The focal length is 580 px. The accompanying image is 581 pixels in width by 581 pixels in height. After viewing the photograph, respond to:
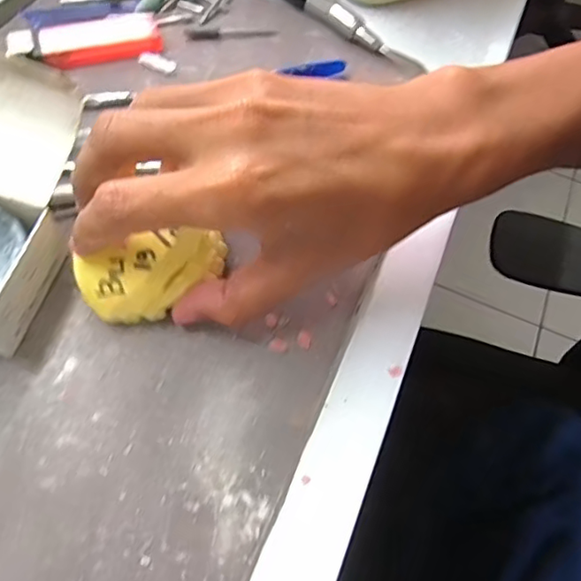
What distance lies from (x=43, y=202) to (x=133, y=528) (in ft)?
0.429

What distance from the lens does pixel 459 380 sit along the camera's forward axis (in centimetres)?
53.6

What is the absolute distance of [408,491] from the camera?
1.524 ft

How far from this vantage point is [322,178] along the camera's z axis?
200 mm

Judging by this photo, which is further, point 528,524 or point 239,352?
point 528,524

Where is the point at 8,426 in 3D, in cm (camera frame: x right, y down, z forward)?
(-11.0, 5.2, 23.5)

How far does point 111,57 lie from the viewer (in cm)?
31.8

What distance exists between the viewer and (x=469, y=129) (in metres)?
0.221

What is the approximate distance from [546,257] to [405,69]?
25.2cm

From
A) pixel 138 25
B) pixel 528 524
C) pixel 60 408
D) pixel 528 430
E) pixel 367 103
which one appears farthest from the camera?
pixel 528 430

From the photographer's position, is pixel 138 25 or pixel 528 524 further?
pixel 528 524

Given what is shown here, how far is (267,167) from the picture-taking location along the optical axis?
0.194 m

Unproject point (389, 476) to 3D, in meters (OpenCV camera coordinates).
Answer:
(0.079, 0.145, 0.472)

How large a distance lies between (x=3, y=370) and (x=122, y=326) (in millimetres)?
49

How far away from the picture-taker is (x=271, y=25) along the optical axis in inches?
13.46

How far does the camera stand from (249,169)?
19.2 centimetres

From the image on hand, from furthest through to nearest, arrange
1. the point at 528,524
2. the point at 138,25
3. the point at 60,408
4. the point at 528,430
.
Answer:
the point at 528,430, the point at 528,524, the point at 138,25, the point at 60,408

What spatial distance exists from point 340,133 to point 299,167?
22 mm

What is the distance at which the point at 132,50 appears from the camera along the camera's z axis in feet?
1.047

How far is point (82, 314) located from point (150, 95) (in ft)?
0.324

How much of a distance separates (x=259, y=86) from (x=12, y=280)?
12.1cm

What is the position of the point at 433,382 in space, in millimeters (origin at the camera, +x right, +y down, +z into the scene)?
(129, 81, 530)

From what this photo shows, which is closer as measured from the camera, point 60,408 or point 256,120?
point 256,120
